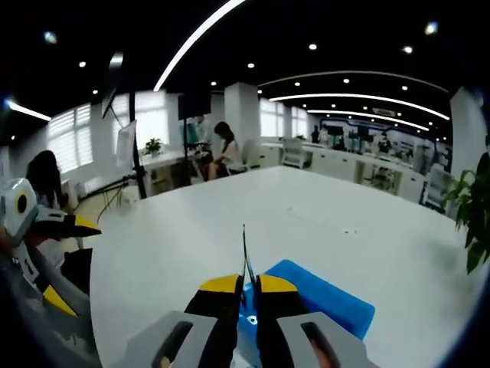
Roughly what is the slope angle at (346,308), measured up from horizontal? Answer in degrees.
82
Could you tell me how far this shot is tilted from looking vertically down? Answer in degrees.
72
